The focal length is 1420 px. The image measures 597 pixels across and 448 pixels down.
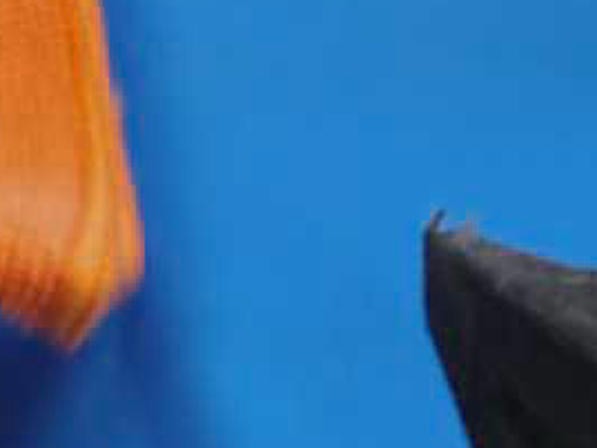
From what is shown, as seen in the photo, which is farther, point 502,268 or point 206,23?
point 206,23

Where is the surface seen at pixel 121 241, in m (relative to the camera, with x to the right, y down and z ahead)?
(-0.028, 0.003, 0.221)

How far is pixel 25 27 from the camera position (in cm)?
22.6

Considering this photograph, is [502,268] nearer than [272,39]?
Yes

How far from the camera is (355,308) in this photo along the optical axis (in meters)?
0.231

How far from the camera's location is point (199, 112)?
23.6cm

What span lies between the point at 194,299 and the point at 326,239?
0.024 meters

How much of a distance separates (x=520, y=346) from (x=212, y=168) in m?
0.113

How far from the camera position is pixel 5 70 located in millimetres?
224

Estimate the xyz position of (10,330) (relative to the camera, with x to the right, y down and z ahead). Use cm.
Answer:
(-4.5, 1.7, 22.0)

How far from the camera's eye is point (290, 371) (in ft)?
0.742

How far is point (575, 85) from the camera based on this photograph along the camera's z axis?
0.248m

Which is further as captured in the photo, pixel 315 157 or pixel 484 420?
pixel 315 157

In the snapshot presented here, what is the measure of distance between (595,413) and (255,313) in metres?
0.121

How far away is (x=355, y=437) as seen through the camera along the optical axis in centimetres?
22.5

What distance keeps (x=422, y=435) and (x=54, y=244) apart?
6.5 centimetres

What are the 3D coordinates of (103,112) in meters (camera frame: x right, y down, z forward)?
(-0.031, -0.018, 0.225)

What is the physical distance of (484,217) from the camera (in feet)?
0.783

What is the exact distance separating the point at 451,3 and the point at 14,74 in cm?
7.7

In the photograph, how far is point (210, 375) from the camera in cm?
22.4

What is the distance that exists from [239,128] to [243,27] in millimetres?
18
